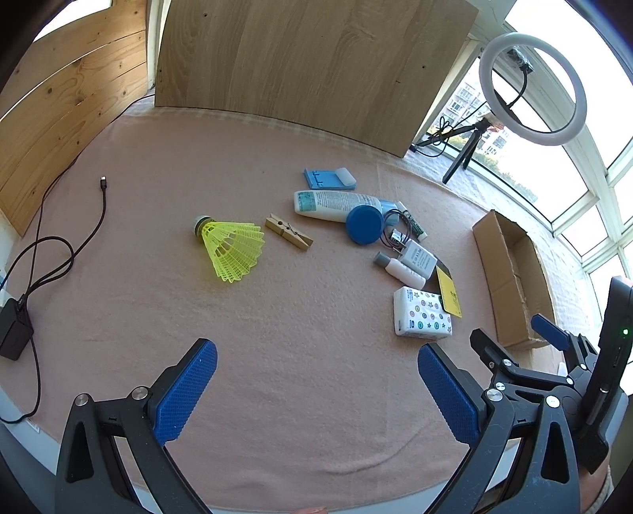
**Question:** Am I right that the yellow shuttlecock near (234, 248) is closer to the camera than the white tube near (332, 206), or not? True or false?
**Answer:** True.

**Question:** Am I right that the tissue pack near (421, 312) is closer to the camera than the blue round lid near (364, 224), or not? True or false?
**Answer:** True.

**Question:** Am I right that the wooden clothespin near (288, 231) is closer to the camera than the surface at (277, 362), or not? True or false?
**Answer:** False.

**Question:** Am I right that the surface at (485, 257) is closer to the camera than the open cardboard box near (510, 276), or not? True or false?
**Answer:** False.

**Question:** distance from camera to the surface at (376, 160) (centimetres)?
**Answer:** 41.9 centimetres.

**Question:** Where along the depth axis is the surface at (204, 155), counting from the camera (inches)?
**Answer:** 12.1 inches.

